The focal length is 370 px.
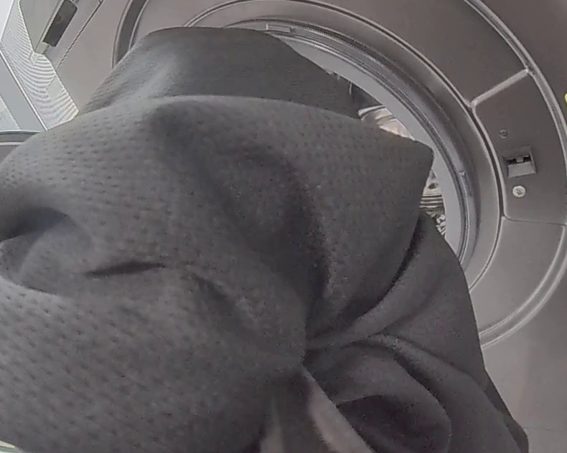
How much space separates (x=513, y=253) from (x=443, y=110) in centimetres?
12.2

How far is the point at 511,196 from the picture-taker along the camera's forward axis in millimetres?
232

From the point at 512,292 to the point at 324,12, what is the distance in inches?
10.04

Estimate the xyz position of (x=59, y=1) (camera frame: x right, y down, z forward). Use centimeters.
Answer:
(-24.1, -23.5, 30.6)

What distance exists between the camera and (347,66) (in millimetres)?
225

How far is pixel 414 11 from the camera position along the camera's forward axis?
0.18m

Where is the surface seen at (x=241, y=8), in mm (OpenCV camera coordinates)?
(-27, -156, 236)

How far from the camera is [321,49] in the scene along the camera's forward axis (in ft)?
0.73

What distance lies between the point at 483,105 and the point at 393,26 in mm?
71

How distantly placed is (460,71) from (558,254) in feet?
0.48

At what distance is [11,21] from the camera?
1.69 meters

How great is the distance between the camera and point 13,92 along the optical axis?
7.128ft

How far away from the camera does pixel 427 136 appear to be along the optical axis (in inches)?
9.07

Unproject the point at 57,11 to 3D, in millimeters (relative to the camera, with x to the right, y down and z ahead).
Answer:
(-253, -233, 320)

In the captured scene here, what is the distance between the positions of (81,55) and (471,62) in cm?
40.2

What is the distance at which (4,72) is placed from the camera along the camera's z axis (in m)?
2.07

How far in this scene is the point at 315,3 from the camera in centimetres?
20.8
